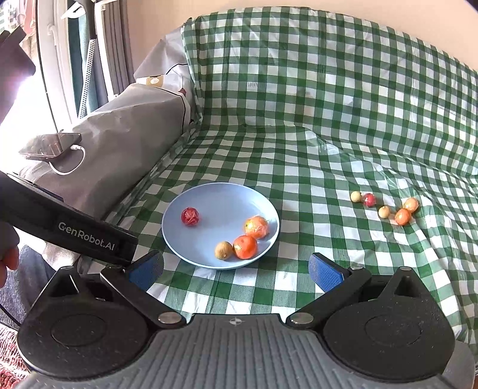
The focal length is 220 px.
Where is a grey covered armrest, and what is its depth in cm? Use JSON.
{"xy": [119, 150], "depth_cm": 39.5}
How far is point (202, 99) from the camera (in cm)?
67.1
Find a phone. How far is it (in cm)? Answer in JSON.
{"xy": [49, 144], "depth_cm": 29.4}
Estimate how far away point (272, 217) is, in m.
0.385
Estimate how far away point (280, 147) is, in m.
0.596
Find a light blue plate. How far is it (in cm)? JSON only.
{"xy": [221, 197], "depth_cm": 43.6}
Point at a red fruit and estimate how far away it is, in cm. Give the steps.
Location: (190, 215)
Opposite edges: (190, 207), (190, 226)
Size in pixels = 226 - 207 = 19 px
True size ≈ 3.3 cm
Depth = focal length · true size / size in pixels = 220 · 3.3 / 19 = 38.2 cm
